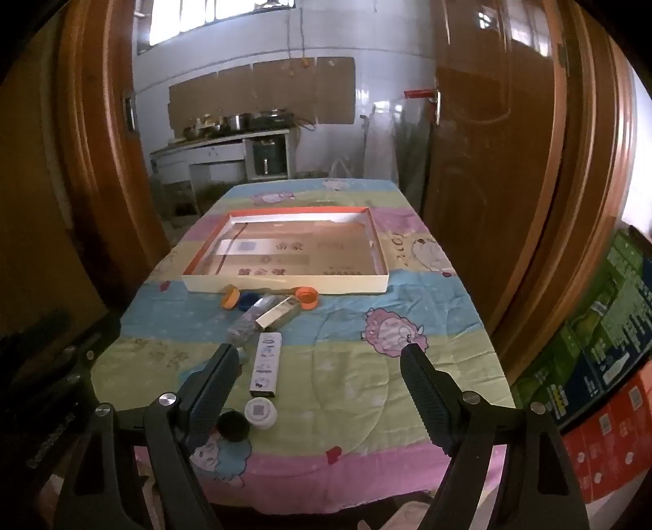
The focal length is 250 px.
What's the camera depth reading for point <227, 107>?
70.1 in
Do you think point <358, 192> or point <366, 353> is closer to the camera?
point <366, 353>
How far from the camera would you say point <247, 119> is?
62.8 in
